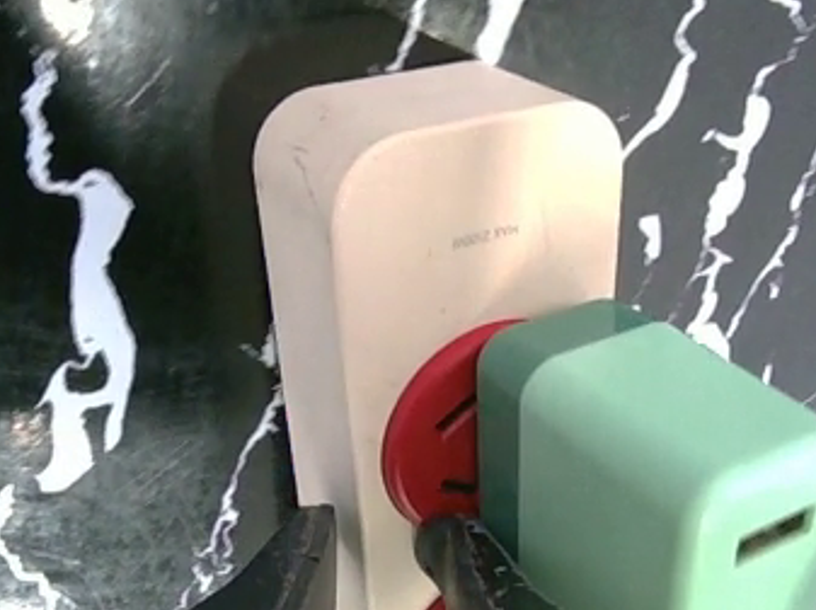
Looking at this image, would you say the socket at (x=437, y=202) sits within 9 centimetres of the gripper's fingertips in a direct line? (yes/no) Answer: yes
To reach the green adapter, does the socket need to go left or right, judging by the image? Answer: right
Vertically in the image, from the green adapter to the socket: up or down? Answer: up
